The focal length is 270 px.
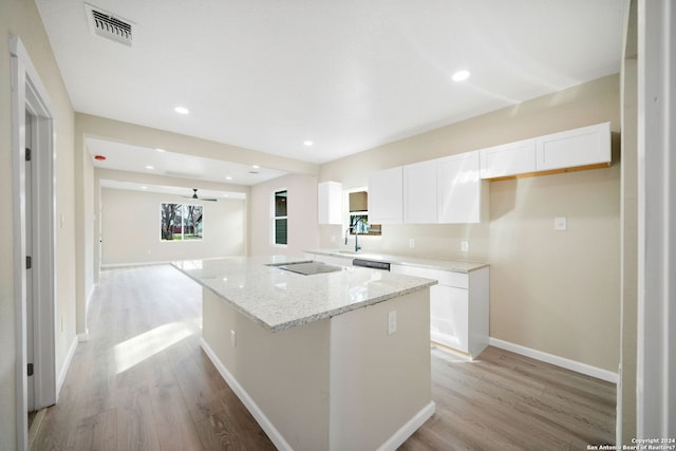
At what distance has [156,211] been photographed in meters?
8.70

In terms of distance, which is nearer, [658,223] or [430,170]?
[658,223]

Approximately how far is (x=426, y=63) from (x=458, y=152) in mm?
1399

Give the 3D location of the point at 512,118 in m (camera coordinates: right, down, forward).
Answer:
(1.80, -1.10, 2.77)

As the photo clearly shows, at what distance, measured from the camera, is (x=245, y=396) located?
193 cm

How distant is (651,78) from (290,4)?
1739mm

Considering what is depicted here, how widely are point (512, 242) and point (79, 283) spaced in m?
4.75

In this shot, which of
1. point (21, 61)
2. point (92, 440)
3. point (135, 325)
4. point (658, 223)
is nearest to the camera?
point (658, 223)

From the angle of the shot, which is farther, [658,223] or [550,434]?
[550,434]

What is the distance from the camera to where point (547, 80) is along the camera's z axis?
234 cm

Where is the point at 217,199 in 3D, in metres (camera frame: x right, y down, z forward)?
(-4.38, -0.96, 9.76)

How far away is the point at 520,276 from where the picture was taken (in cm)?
274

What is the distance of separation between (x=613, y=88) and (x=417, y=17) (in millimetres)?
1892

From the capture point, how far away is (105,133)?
3115mm

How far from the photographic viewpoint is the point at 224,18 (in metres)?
1.66

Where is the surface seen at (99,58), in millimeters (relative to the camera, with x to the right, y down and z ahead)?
(-1809, -1267, 2047)

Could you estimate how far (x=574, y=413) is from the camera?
188 cm

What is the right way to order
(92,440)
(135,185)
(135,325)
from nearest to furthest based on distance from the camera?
1. (92,440)
2. (135,325)
3. (135,185)

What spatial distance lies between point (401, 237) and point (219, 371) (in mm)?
2700

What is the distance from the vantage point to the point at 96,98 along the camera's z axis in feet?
8.72

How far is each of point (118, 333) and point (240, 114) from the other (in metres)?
2.96

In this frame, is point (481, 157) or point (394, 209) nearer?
point (481, 157)

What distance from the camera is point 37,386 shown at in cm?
190
